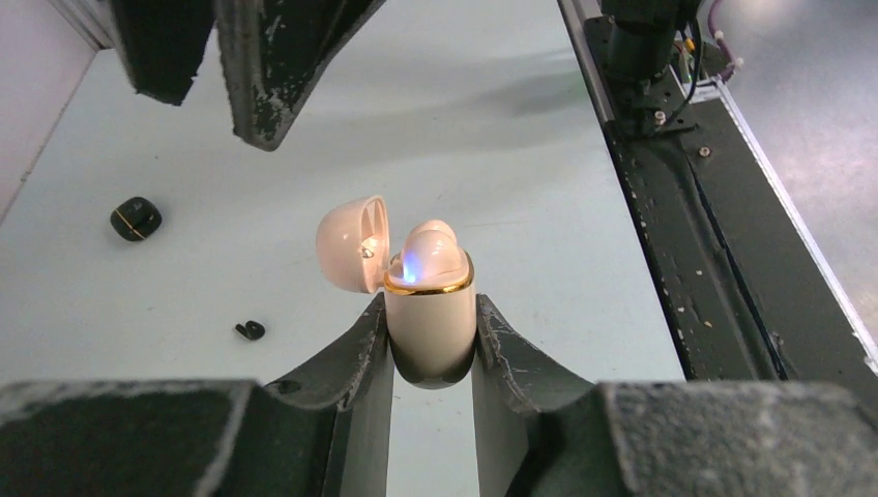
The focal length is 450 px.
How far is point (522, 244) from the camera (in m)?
0.407
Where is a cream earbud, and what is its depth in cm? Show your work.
Position in the image: (425, 279)
Opposite edges: (350, 203), (471, 360)
Apparent size = sqrt((471 - 350)^2 + (360 - 203)^2) = 198 px
Real size ≈ 4.8 cm
Distance = focal length * real size / apparent size = 450 * 4.8 / 198 = 10.9 cm
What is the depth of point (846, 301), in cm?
33.6
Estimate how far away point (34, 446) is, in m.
0.031
